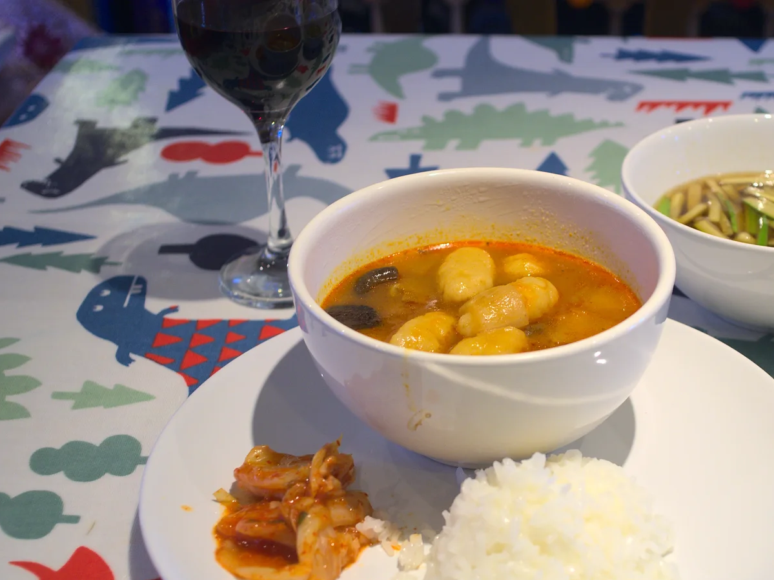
Measure the width of the white ceramic bowl at (x=481, y=385) from the image. Measure in cm. No need to be exact. Leave out the unit.
Answer:
13
How far is the white ceramic bowl at (x=481, y=385) from where the picture was taken in cm? No need to be exact. Leave out the unit.
Answer:
39
